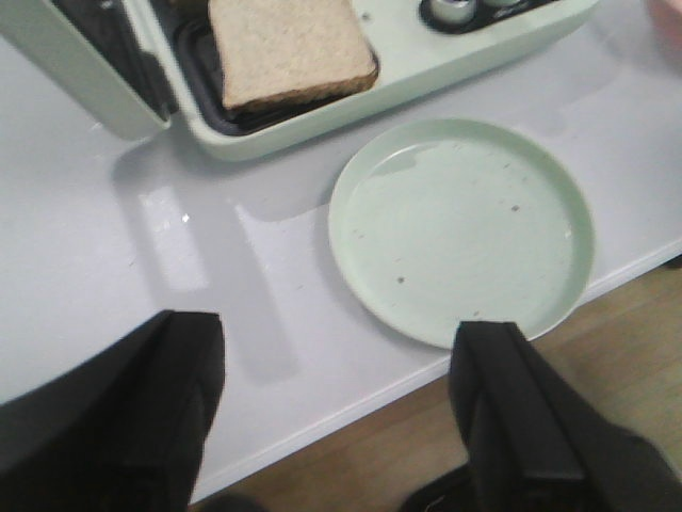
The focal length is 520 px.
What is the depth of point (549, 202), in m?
0.389
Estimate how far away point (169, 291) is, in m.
0.378
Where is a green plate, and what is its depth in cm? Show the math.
Position in the image: (460, 223)
Opposite edges: (331, 244), (589, 218)
Size in the image = √((589 - 331)² + (244 - 218)²) = 259 px
True size ≈ 18.3 cm
Distance from the camera = focal length × true size / size in the image = 520 × 18.3 / 259 = 36.7 cm
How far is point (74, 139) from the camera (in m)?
0.437
